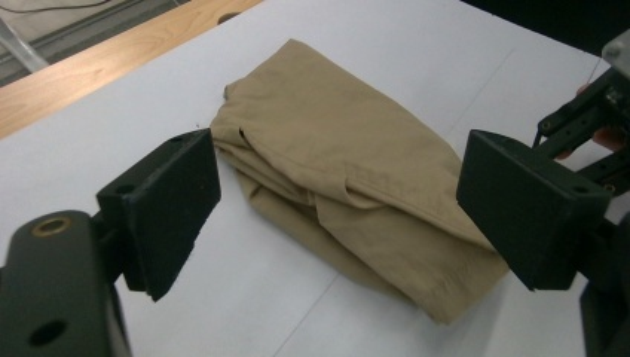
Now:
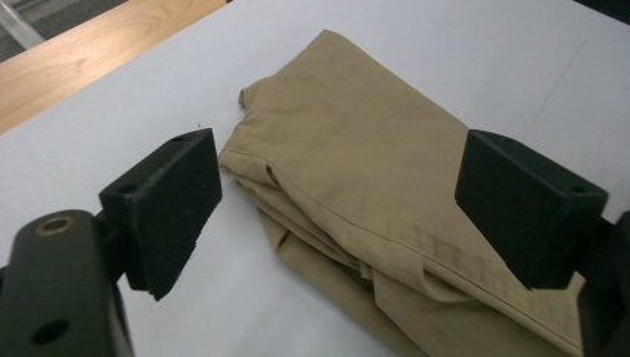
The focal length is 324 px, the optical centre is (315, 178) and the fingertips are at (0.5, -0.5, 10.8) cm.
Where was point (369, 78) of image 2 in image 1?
[323, 72]
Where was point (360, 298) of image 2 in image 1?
[312, 230]
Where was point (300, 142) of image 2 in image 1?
[268, 117]
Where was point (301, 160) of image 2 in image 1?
[269, 128]
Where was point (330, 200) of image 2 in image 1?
[287, 151]
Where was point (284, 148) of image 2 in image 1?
[256, 121]
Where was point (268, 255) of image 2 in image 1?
[243, 206]
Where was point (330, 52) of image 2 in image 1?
[294, 55]
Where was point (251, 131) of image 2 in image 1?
[230, 110]
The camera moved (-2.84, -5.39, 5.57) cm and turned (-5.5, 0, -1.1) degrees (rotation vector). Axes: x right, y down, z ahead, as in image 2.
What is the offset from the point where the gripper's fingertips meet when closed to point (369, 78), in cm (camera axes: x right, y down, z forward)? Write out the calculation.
In image 1: (323, 72)
Lens distortion: small
Corrected for the turn = (323, 72) rotated by (5.5, 0, 1.1) degrees = (326, 37)
Parallax in x = 326 − 369 = -43 px
Pixels from centre = 326 − 315 = 11 px
Depth = (focal length × move right − pixels from centre × move ahead) / parallax = (324 × (-2.84) − 11 × 5.57) / (-43) = (-920.16 − 61.27) / (-43) = -981.43 / (-43) = 22.8 cm
Right of the camera = (x − centre x) × depth / focal length = (369 − 315) × 22.8 / 324 = 3.8 cm
Down from the camera = (y − centre y) × depth / focal length = (78 − 178) × 22.8 / 324 = -7.0 cm
Offset = (right, down, depth) − fingertips = (3.8, -7.0, 22.8) − (0.5, -0.5, 10.8) = (3.3, -6.5, 12.0) cm
Would the fingertips close on that exact spot? no
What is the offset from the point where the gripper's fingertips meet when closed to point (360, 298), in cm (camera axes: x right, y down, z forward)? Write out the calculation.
In image 1: (312, 230)
Lens distortion: small
Corrected for the turn = (312, 230) rotated by (5.5, 0, 1.1) degrees = (311, 198)
Parallax in y = 198 − 298 = -100 px
Pixels from centre = 198 − 178 = 20 px
Depth = (focal length × move down − pixels from centre × move ahead) / parallax = (324 × (-5.39) − 20 × 5.57) / (-100) = (-1746.36 − 111.4) / (-100) = -1857.76 / (-100) = 18.6 cm
Right of the camera = (x − centre x) × depth / focal length = (360 − 315) × 18.6 / 324 = 2.6 cm
Down from the camera = (y − centre y) × depth / focal length = (298 − 178) × 18.6 / 324 = 6.9 cm
Offset = (right, down, depth) − fingertips = (2.6, 6.9, 18.6) − (0.5, -0.5, 10.8) = (2.1, 7.4, 7.8) cm
Would the fingertips close on that exact spot? no
